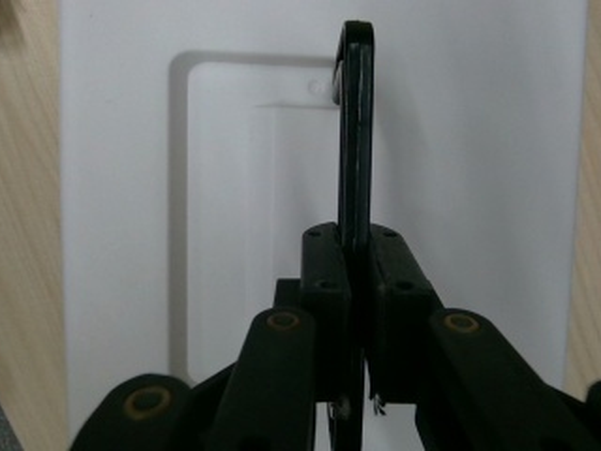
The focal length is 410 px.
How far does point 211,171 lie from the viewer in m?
0.199

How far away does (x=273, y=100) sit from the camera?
195 mm

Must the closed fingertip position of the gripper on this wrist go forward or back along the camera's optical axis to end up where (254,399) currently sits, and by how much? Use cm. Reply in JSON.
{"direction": "back", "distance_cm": 5.8}

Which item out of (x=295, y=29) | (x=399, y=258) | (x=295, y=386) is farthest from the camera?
(x=295, y=29)

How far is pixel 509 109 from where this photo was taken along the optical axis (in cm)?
19.9

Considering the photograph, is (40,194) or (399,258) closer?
(399,258)

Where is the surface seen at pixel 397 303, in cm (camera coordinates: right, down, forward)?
(1.8, 1.4, 7.4)

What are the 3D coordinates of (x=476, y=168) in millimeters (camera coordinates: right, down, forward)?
(88, -29, 203)

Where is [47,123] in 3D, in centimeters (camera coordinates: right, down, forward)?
(-11.9, -4.8, 19.4)

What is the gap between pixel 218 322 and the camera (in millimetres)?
209

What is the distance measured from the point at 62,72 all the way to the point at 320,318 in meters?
0.184

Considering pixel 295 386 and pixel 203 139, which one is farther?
pixel 203 139

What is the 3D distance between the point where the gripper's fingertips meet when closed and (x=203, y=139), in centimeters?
11.3

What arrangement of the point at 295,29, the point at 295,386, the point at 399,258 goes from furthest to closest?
the point at 295,29
the point at 399,258
the point at 295,386

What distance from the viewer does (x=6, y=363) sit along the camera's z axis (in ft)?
0.684

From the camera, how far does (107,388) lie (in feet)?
0.695

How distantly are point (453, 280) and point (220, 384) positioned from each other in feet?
0.562

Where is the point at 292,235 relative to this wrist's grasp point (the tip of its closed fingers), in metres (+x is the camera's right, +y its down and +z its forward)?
(-0.015, -0.001, 0.092)

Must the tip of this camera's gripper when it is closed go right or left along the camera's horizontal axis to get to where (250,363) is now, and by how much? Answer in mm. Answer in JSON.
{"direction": "left", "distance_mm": 18}

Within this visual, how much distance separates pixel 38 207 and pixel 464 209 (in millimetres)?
210

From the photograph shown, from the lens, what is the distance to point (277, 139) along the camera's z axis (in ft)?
0.648

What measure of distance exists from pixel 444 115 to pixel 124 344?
19.7cm

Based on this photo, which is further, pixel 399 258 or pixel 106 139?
pixel 106 139

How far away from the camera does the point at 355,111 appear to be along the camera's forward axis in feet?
0.289

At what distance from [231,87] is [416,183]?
0.101 metres

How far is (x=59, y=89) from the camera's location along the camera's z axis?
0.192 meters

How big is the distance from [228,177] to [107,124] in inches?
2.42
